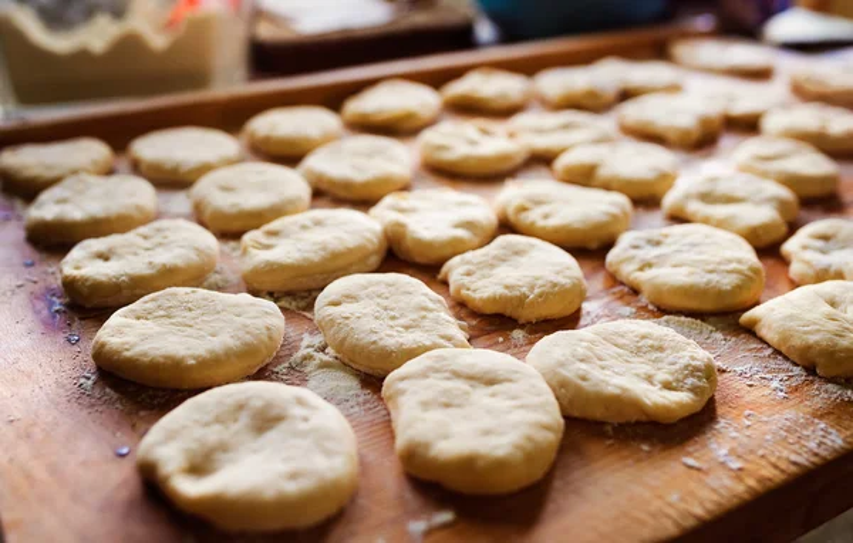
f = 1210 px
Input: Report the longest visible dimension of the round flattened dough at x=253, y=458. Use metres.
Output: 0.073
